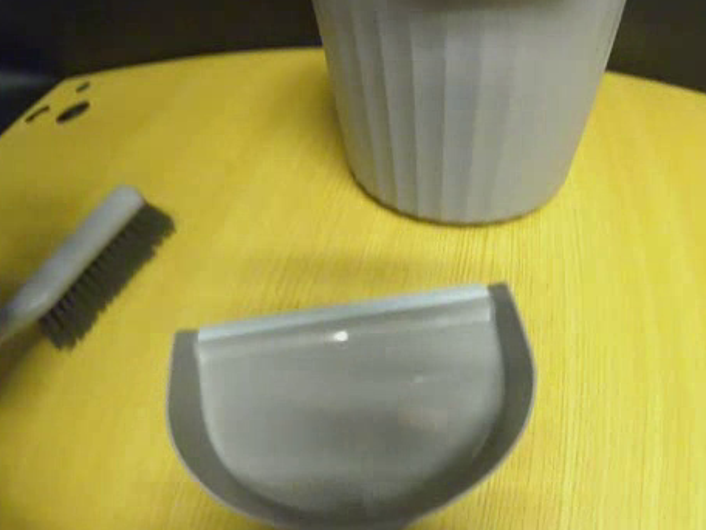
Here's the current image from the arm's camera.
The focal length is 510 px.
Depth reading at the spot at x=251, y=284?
Roughly 34.4 centimetres.
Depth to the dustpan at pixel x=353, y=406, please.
Roughly 26.6 centimetres.
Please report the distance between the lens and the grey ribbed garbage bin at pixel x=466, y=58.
Roughly 23.3 centimetres.
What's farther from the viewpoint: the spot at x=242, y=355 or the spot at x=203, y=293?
The spot at x=203, y=293.
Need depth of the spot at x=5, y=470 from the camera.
Roughly 25.8 centimetres.
